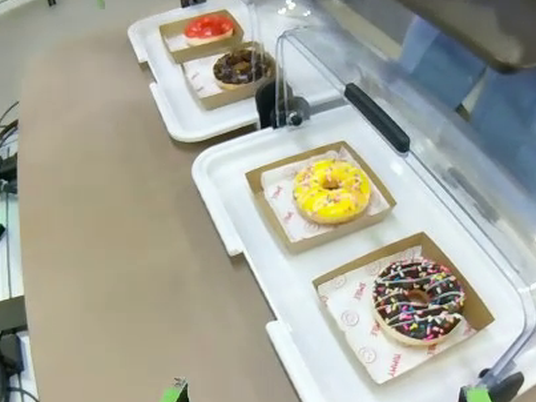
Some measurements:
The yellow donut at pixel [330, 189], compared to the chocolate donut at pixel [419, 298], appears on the left side in the image.
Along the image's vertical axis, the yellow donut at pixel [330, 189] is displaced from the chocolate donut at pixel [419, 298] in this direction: up.
